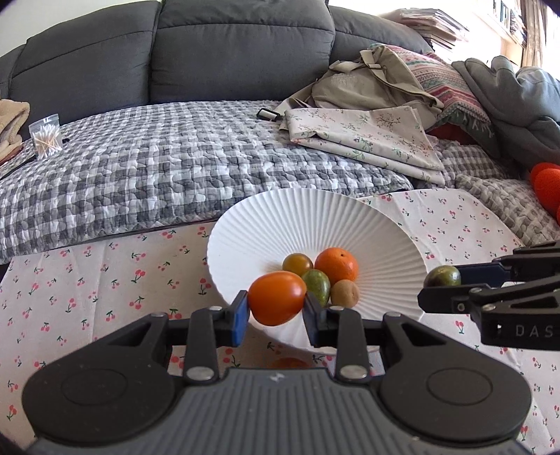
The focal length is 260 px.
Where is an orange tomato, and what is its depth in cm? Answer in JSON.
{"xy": [277, 294], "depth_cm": 14.4}
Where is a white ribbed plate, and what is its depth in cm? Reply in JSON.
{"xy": [273, 225], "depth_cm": 28.9}
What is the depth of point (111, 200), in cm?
28.6
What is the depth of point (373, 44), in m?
0.679
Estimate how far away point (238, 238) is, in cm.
25.7
